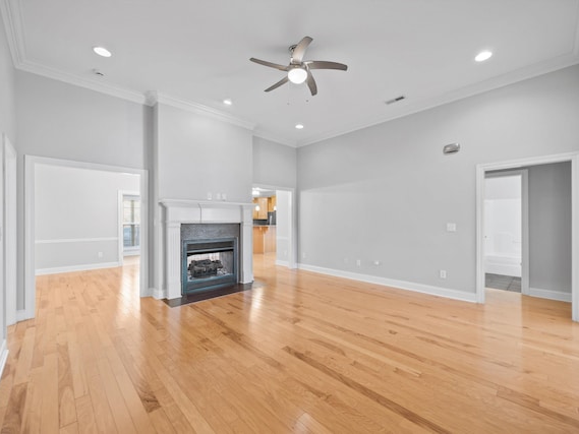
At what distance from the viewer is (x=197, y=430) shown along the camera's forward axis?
5.16ft

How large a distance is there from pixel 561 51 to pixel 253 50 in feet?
12.1

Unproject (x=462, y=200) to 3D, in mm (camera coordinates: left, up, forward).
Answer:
(-2748, 257, 3933)

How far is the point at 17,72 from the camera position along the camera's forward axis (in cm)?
348

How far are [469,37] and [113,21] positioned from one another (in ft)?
12.3

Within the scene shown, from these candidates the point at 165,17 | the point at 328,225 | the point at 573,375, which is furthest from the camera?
the point at 328,225

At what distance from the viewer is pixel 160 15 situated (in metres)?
2.61

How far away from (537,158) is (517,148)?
270 mm

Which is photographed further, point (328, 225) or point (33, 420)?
point (328, 225)

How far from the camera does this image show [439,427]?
1515 millimetres

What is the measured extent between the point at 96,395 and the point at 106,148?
344 centimetres

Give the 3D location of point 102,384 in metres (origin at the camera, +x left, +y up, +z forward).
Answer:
(1.42, -1.28, 2.05)

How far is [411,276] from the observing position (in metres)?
4.51

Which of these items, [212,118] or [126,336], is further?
[212,118]

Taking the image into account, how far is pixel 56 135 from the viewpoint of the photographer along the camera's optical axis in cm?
370

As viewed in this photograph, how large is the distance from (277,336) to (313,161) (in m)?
4.47

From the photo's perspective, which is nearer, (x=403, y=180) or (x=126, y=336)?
(x=126, y=336)

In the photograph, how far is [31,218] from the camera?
3.55m

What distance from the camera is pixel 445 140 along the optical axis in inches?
162

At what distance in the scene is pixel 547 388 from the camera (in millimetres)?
1826

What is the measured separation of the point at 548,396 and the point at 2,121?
5.24 m

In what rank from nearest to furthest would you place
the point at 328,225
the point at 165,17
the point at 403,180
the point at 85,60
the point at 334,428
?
the point at 334,428
the point at 165,17
the point at 85,60
the point at 403,180
the point at 328,225

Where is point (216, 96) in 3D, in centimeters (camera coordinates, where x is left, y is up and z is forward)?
(118, 197, 427)
